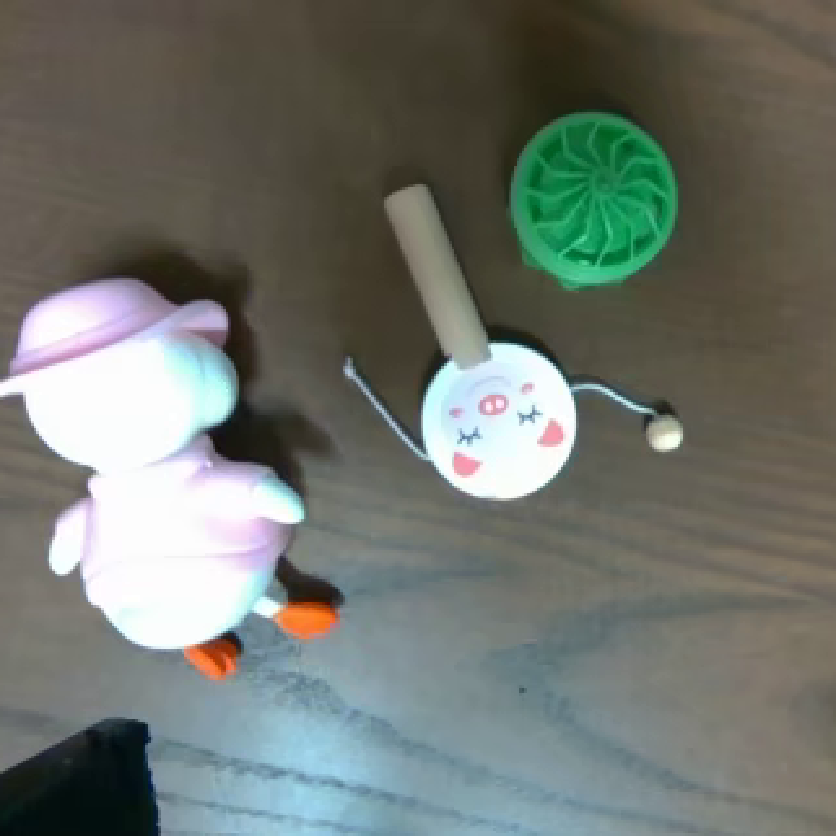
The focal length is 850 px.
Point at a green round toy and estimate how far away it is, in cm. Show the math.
Pixel: (593, 193)
Opposite edges: (594, 112), (594, 284)
Span in pixels = 284 - 112 = 172 px
True span ~ 5.2 cm
Depth = focal length * true span / span in pixels = 850 * 5.2 / 172 = 25.7 cm
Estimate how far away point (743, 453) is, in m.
0.291
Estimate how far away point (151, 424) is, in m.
0.221
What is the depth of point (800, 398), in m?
0.294
